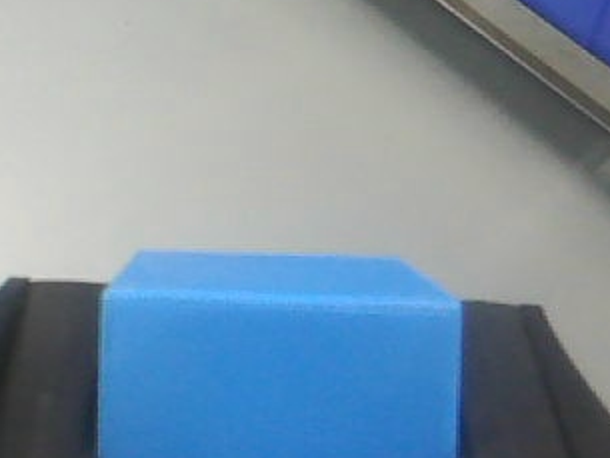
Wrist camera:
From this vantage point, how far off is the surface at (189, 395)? Around 4.1 in.
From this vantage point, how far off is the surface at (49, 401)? Around 4.0 in.
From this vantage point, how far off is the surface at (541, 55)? Around 54.1 in.
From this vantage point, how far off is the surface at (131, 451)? Around 4.2 in.
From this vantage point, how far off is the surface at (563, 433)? Around 4.1 in.
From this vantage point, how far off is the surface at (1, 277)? Around 50.8 in.
